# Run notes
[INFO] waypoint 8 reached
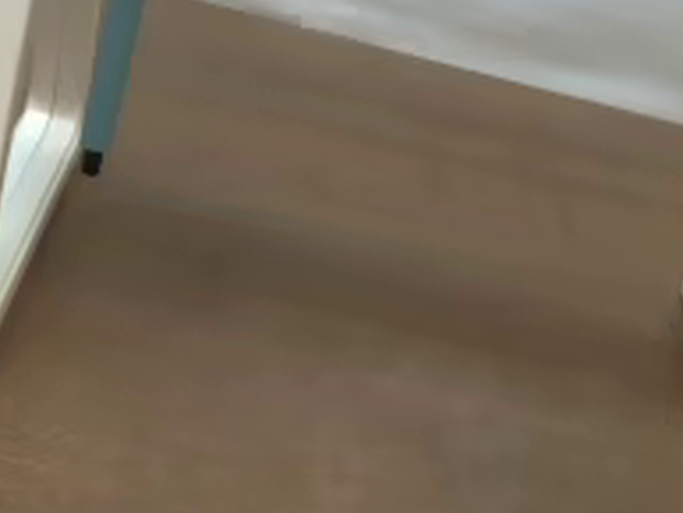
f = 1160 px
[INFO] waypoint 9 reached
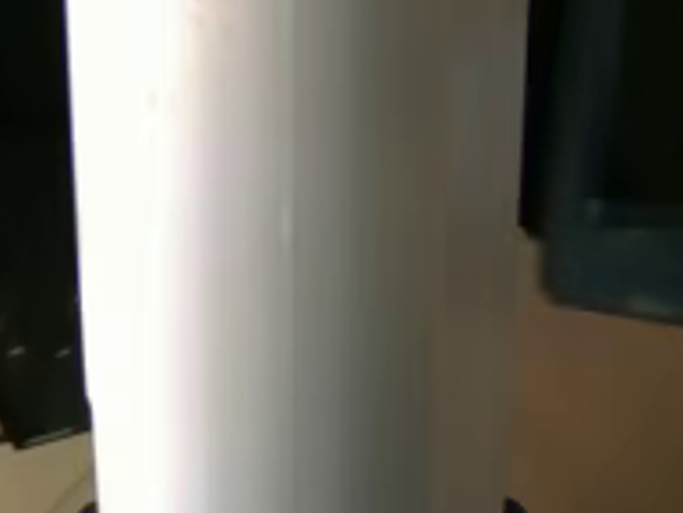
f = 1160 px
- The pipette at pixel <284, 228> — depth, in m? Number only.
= 0.063
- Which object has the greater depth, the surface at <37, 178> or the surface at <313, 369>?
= surface at <37, 178>
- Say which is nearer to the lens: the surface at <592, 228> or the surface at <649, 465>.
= surface at <592, 228>
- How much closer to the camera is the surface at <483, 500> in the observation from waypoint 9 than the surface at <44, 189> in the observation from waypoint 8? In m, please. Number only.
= 0.328
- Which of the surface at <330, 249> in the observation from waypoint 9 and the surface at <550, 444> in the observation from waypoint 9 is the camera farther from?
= surface at <550, 444> in the observation from waypoint 9
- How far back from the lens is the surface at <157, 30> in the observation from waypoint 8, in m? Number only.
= 0.569
